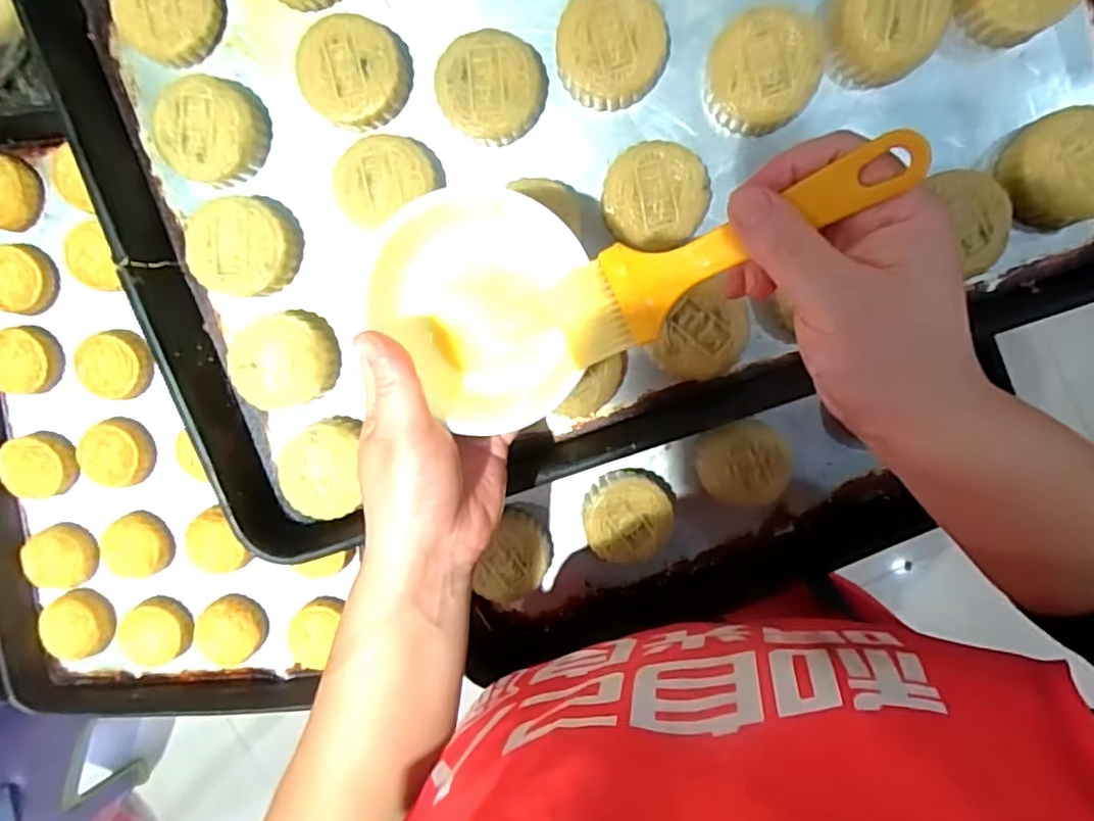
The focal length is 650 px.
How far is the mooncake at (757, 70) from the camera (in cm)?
37.5
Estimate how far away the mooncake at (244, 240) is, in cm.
41.1
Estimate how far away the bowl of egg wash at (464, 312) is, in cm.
32.2
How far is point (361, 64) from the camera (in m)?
0.383
